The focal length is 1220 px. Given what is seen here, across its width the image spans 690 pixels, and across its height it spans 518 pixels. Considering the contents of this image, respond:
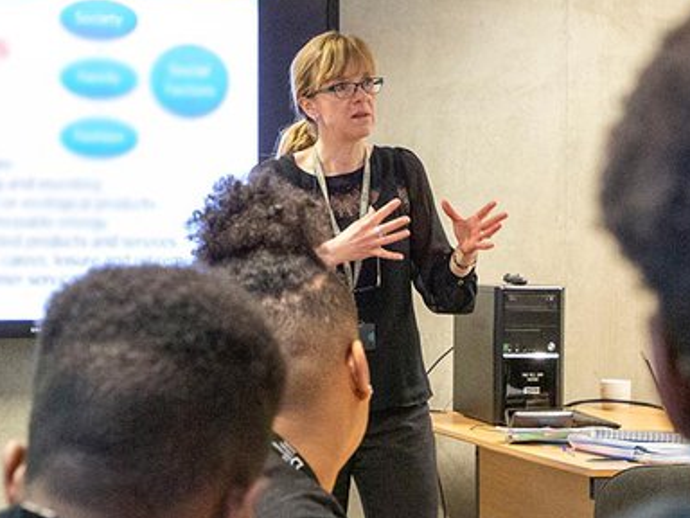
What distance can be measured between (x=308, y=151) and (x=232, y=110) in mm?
928

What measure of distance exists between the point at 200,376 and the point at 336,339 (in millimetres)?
746

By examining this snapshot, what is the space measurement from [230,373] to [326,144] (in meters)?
2.25

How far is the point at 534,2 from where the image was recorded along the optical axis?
15.1 ft

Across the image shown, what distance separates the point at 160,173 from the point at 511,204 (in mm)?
1354

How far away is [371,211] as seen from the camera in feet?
10.3

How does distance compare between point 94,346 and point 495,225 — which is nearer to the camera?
point 94,346

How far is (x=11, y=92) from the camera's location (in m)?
3.88

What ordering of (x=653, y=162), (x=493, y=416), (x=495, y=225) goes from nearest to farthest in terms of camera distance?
(x=653, y=162) < (x=495, y=225) < (x=493, y=416)

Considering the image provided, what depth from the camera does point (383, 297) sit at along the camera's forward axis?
3.15 metres

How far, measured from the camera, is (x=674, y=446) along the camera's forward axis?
315 centimetres

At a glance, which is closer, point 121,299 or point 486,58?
point 121,299

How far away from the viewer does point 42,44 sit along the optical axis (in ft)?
12.8

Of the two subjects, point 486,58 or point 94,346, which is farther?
point 486,58

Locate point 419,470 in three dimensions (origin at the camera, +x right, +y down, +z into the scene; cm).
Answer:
(18, 51, 294)

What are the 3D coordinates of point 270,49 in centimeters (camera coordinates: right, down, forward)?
(-25, -70, 410)

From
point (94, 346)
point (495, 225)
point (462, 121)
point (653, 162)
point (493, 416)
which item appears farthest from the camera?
point (462, 121)

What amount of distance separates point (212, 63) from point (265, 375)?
10.4 ft

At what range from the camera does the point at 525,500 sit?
351 centimetres

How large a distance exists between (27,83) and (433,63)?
146 cm

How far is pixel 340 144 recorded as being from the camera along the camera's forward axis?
3154 millimetres

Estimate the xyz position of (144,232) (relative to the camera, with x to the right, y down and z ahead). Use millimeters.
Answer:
(-654, -85, 3974)

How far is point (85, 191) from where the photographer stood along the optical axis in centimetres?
393
